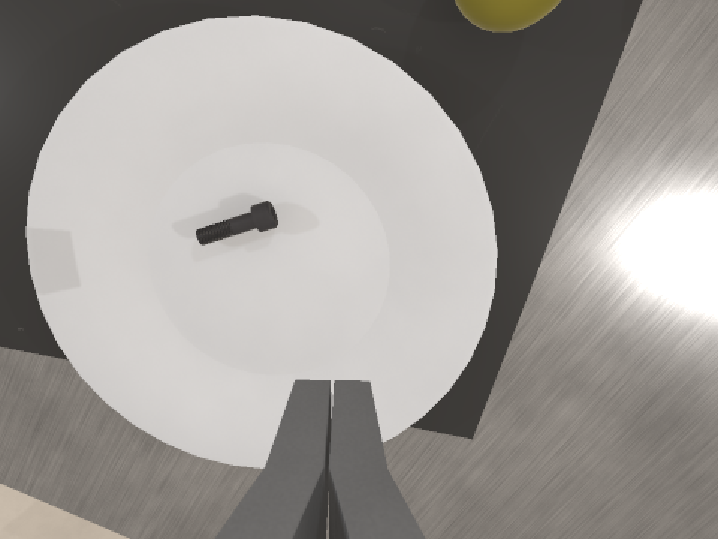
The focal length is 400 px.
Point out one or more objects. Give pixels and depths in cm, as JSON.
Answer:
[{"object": "plate", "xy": [286, 294], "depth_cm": 19.4}, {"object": "bolt", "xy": [240, 223], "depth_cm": 17.3}]

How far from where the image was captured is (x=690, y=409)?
0.227m

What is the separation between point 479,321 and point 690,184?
0.374 feet

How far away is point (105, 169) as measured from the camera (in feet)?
0.538

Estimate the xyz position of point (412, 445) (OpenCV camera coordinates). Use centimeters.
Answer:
(2.9, 9.9, 22.9)

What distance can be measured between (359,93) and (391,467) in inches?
7.82

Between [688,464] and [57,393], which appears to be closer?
[57,393]

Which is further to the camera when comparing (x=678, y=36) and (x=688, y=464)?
(x=688, y=464)

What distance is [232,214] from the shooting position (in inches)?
7.14

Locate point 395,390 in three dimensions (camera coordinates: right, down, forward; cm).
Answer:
(1.8, 5.9, 19.9)

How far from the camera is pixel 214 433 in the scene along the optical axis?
20.1 cm

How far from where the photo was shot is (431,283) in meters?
0.187

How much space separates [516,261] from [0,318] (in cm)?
26.1

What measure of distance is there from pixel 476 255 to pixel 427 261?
0.022 m

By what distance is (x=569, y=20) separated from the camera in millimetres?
168

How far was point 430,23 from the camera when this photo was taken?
166 millimetres

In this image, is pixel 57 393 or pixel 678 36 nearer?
pixel 678 36

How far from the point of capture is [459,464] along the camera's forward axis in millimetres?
234
